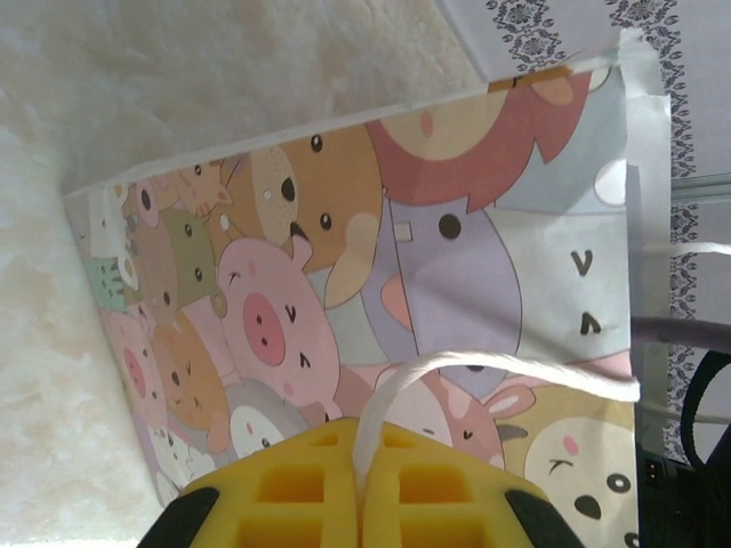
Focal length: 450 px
Q1. Now determine: the spot at (589, 339) or the spot at (476, 470), which is farther from the camera?
A1. spot at (589, 339)

Q2. What's the range from the camera to the spot at (88, 62), in mm?
A2. 264

Q3. What's the depth to the spot at (270, 529), in mm?
A3. 59

